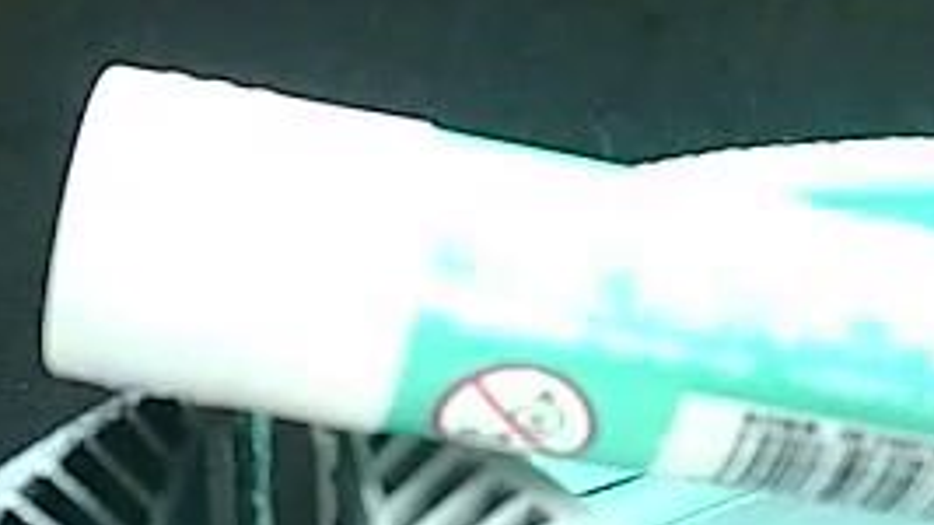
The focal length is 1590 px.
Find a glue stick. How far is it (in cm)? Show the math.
Location: (337, 267)
Opposite edges: (661, 470), (713, 188)
Size in pixels = sqrt((713 - 661)^2 + (470 - 188)^2) = 287 px
Real size ≈ 2.0 cm
Depth = focal length * real size / size in pixels = 1590 * 2.0 / 287 = 11.1 cm
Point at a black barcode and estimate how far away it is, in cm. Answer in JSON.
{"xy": [781, 453], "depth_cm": 10.9}
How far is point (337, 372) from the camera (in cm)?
10.7
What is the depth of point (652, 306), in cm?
10.7
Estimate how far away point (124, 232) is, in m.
0.11
